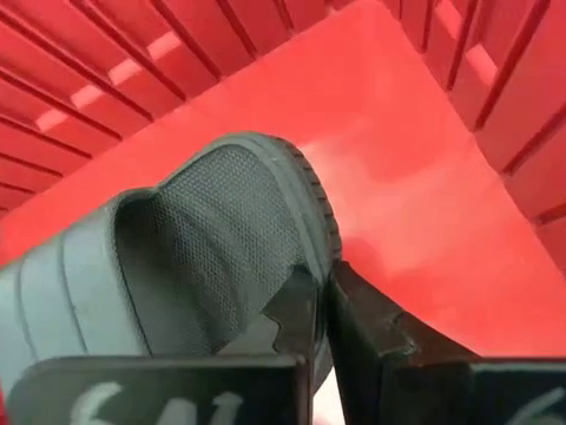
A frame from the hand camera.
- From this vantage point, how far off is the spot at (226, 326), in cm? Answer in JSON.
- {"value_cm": 12.6}
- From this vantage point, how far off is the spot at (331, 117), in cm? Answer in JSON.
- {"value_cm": 26.8}
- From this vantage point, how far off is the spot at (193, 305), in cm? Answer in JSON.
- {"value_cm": 12.8}
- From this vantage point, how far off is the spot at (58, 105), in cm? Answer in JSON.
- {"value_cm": 25.9}
